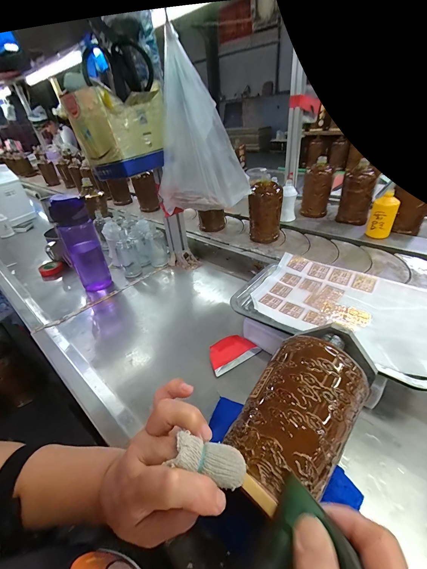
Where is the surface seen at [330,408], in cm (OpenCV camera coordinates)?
(10.0, 10.6, 20.8)

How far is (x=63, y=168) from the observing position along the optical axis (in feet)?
4.29

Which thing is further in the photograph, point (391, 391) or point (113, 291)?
point (113, 291)

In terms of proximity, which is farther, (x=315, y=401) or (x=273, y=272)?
(x=273, y=272)

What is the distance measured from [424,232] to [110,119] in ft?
2.69

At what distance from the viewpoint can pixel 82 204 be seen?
20.68 inches

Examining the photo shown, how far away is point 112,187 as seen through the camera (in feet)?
3.84

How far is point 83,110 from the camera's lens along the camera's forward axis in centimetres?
40.7

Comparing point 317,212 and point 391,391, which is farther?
point 317,212

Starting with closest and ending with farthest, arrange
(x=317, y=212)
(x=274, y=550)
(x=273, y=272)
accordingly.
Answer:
(x=274, y=550) < (x=273, y=272) < (x=317, y=212)

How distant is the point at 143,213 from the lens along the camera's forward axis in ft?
3.35

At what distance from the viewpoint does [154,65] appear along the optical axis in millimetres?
468

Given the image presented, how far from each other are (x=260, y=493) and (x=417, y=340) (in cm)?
32.3

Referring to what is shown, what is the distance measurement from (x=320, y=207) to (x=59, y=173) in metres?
1.55

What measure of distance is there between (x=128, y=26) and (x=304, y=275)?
0.56m

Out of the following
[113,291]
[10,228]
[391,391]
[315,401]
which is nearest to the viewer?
[315,401]

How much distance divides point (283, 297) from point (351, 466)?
0.869 ft

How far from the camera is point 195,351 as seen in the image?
758 millimetres

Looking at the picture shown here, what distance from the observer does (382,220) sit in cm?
62.1

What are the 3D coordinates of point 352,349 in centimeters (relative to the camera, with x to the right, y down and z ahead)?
(15.9, 7.4, 27.9)

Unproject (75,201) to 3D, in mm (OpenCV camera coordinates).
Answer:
(-300, -180, 526)

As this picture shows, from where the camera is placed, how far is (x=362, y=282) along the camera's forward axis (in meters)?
0.46

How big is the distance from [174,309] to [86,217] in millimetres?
326
